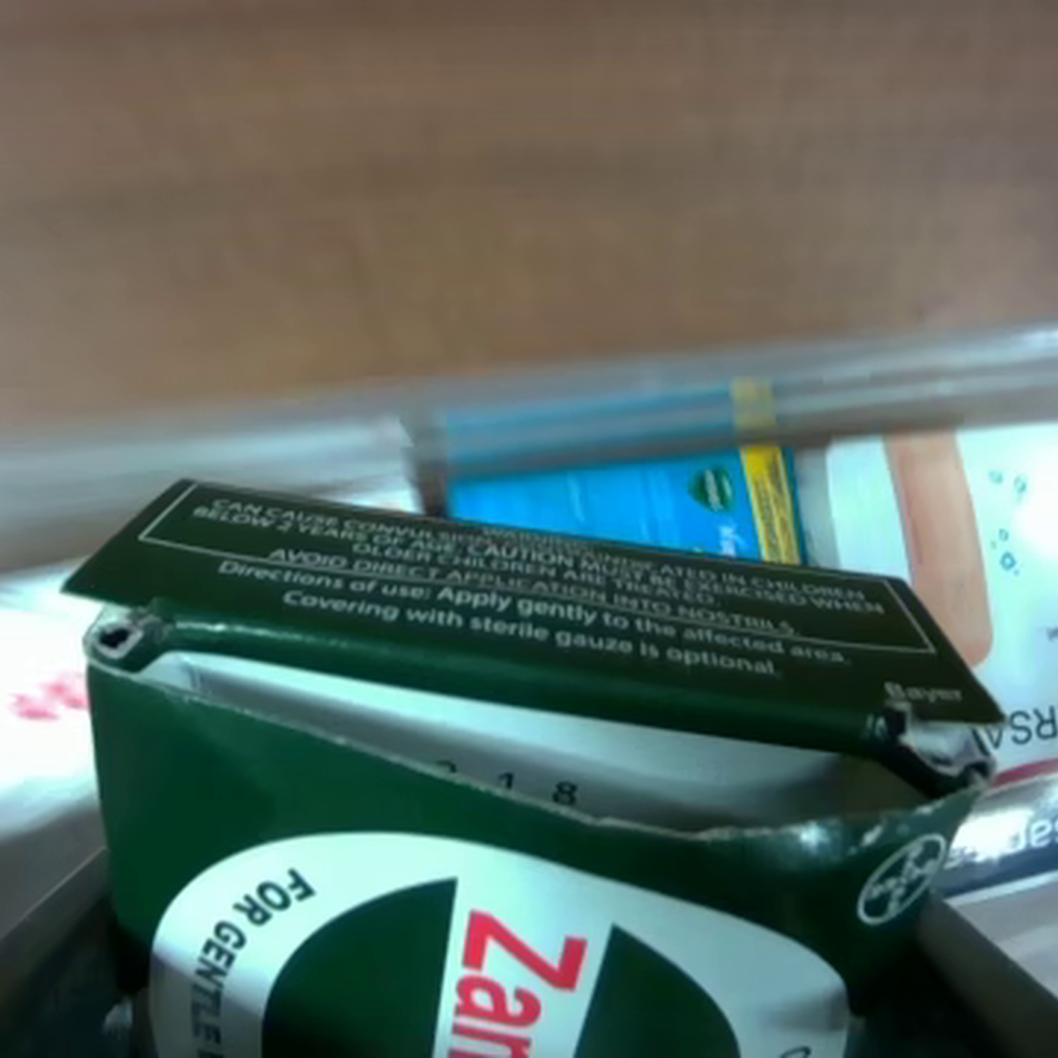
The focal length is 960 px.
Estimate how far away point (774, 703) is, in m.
0.064
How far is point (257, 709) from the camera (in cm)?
6.5
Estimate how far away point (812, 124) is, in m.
0.265
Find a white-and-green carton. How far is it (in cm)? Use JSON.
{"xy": [542, 783], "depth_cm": 6.3}
